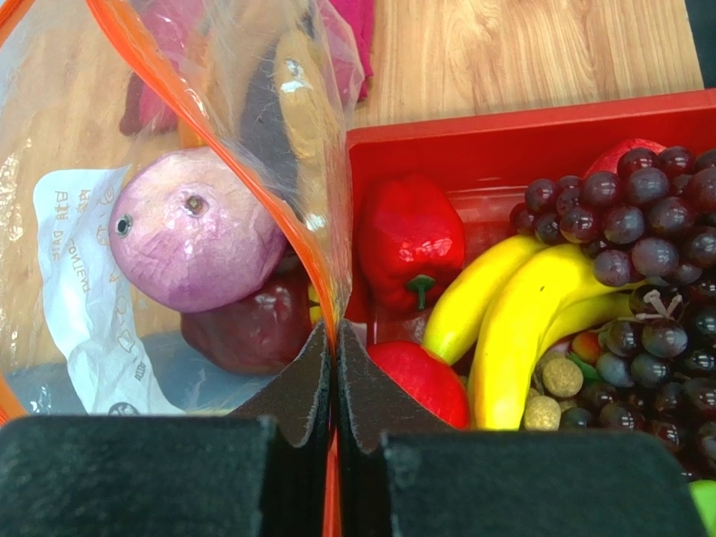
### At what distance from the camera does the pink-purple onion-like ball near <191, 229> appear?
Maybe 20 cm.

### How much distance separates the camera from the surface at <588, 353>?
Approximately 31 cm.

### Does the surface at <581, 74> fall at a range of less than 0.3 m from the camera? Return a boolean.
False

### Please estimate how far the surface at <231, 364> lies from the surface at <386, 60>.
About 33 cm, straight-line.

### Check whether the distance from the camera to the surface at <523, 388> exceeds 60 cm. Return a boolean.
False

